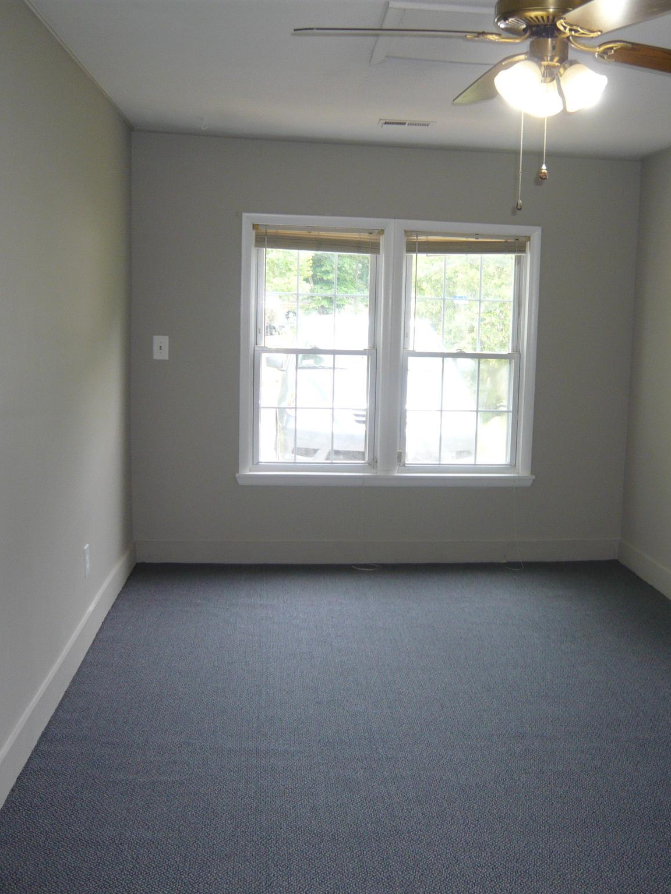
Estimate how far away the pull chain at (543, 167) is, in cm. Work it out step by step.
Endpoints: (547, 118), (539, 183)
Physical size ≈ 16.4 cm
Size in pixels = sqrt((547 - 539)^2 + (183 - 118)^2) = 65 px
Focal length ≈ 970 px
Depth = focal length * physical size / size in pixels = 970 * 16.4 / 65 = 244.7 cm
